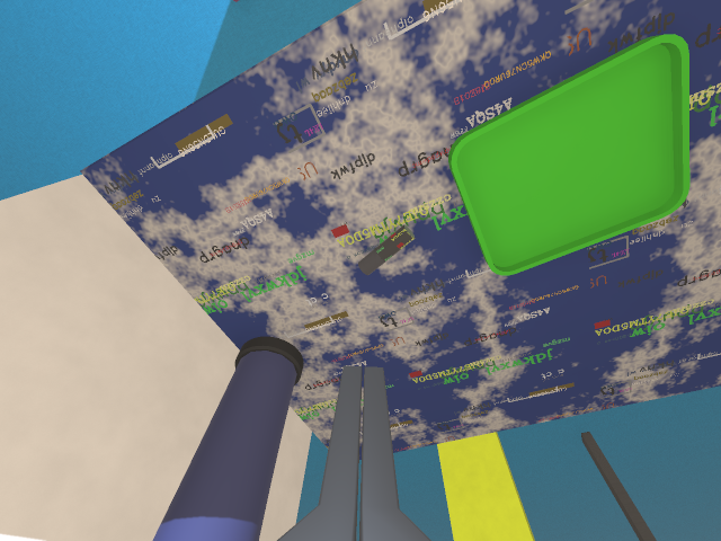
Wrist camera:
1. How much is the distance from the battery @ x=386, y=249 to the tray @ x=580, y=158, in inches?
7.6
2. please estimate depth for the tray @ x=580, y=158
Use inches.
11.0
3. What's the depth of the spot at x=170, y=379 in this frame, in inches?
16.2
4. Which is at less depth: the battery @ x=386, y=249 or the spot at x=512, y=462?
battery @ x=386, y=249
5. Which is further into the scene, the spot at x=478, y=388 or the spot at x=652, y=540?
spot at x=652, y=540
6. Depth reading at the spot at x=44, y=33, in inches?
40.1
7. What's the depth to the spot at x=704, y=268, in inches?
13.2
